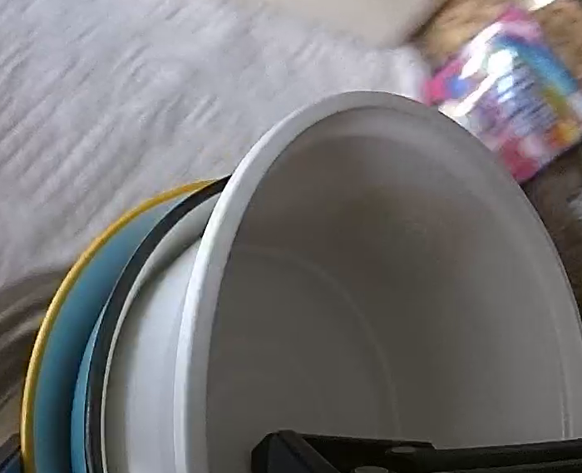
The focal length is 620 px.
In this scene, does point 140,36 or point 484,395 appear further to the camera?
point 140,36

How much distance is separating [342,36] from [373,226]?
374 mm

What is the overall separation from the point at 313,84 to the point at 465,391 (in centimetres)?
32.2

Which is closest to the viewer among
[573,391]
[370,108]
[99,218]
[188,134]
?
[370,108]

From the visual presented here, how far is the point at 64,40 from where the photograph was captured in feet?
1.160

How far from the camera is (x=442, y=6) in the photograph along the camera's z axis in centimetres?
52.9

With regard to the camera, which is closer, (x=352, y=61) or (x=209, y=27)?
(x=209, y=27)

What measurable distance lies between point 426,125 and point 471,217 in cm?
3.4

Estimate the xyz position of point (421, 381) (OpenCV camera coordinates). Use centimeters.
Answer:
(4.2, 4.4, 18.9)

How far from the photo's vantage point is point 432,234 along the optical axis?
179mm

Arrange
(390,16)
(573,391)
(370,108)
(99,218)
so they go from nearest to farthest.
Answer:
(370,108) → (573,391) → (99,218) → (390,16)

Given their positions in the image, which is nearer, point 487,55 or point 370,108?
point 370,108

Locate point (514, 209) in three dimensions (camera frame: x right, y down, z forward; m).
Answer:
(0.064, -0.009, 0.168)

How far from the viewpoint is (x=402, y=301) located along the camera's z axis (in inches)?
7.45

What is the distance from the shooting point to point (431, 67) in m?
0.550

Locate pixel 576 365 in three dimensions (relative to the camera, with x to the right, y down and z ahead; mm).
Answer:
(86, 35, 167)

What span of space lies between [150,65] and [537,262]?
28.8cm

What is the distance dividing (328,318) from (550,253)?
0.069m

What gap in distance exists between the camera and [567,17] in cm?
50.8

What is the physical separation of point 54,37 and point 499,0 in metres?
0.366

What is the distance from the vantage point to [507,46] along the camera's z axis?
1.589ft

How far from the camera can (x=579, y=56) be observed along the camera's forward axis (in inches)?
19.58

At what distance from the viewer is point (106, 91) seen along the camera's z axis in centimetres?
35.4
